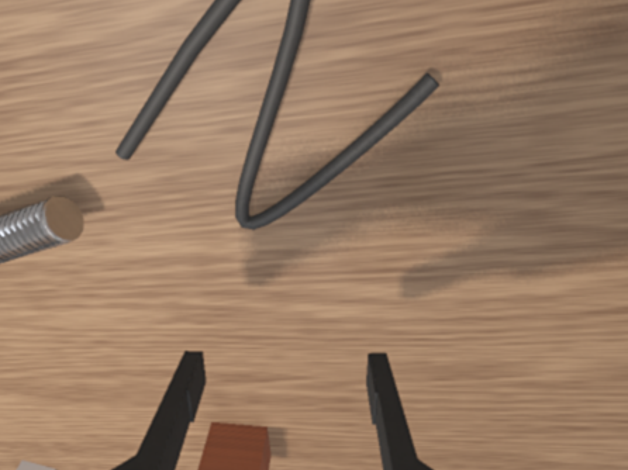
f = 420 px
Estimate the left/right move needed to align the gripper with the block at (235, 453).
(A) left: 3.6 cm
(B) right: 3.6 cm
(A)
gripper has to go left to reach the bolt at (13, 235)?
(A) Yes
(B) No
(A)
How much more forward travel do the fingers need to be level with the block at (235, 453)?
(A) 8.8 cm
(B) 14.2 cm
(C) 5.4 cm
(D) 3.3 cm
(C)
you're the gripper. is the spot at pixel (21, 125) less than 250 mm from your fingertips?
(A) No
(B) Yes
(B)
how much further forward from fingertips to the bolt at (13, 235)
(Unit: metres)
0.018 m.
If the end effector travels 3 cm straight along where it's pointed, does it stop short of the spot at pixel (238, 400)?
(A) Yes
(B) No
(A)
